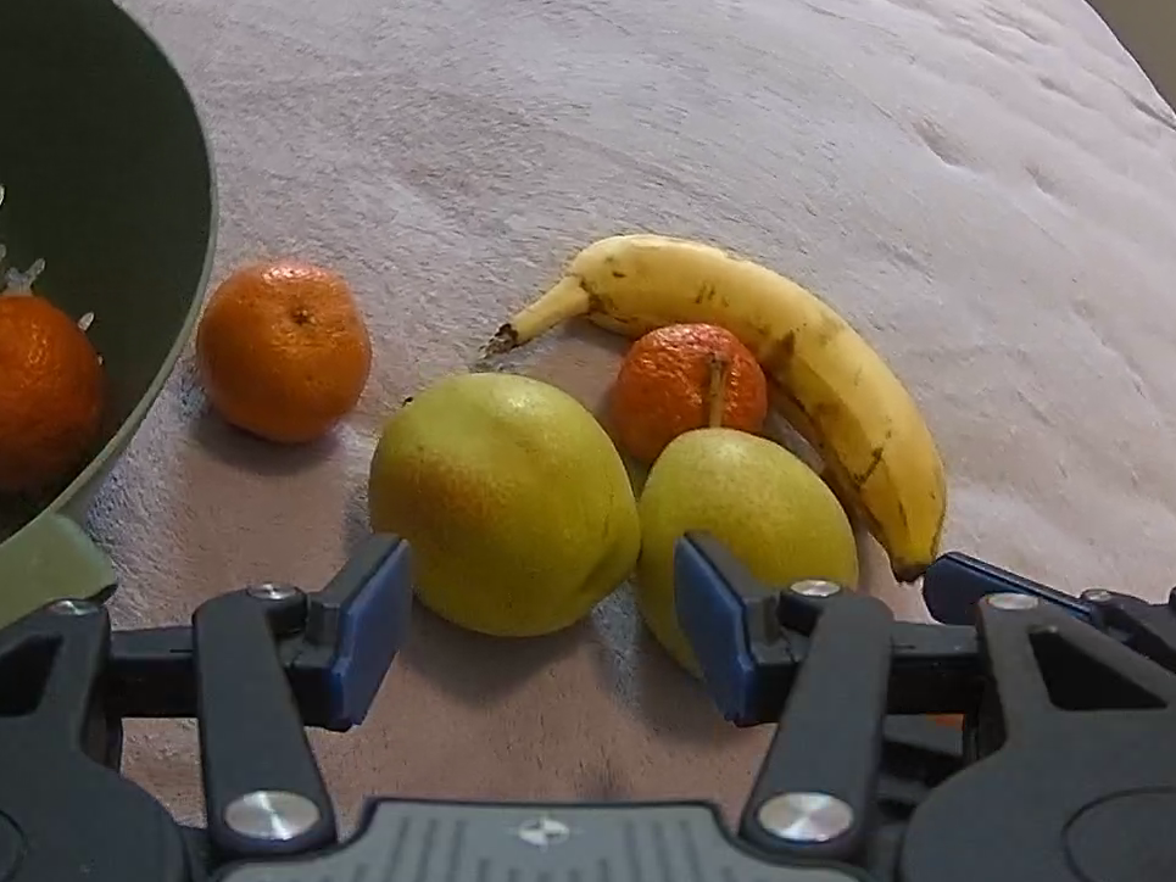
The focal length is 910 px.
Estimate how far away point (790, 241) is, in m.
0.376
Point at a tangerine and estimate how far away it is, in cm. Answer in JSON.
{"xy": [282, 333], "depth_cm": 21.8}
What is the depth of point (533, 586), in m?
0.201
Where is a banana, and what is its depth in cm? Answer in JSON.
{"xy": [843, 398], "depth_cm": 27.2}
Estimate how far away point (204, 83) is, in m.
0.306
